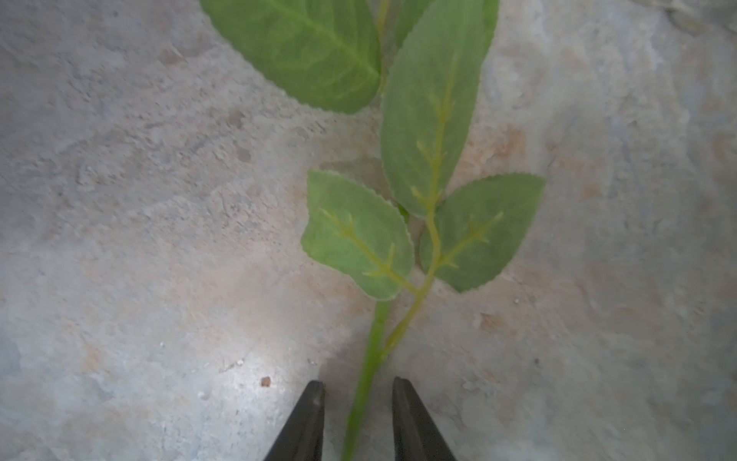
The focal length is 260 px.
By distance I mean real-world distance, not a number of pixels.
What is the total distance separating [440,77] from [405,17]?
0.093 ft

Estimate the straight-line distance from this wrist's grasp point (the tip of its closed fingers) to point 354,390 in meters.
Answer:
0.007

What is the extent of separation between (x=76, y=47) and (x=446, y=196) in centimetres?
15.7

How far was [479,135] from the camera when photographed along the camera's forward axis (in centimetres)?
10.1

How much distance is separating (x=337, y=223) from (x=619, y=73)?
123 mm

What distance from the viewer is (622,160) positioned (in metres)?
0.100

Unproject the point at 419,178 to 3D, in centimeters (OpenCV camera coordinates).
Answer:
(2.1, -2.0, 9.2)

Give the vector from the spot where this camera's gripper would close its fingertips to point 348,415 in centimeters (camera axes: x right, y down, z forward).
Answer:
(-0.5, 1.3, 0.5)

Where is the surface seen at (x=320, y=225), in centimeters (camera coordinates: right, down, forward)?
(-1.5, -0.4, 9.6)

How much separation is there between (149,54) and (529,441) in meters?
0.206

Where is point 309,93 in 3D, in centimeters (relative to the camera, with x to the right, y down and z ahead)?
(-1.8, -4.6, 8.9)

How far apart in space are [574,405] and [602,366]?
18 millimetres

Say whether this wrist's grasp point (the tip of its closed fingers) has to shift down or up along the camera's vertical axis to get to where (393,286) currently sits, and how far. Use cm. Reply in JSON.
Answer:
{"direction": "up", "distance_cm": 3.3}

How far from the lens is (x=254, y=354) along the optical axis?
101 mm

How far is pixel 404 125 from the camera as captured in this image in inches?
3.43

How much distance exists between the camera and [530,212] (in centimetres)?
9.8

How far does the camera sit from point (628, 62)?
0.101m

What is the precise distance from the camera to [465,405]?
0.327 feet

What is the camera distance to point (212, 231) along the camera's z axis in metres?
0.102

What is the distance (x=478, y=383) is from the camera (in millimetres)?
100

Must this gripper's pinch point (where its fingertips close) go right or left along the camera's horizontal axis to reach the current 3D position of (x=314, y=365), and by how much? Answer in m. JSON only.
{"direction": "left", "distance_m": 0.018}

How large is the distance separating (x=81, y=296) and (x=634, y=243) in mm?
218
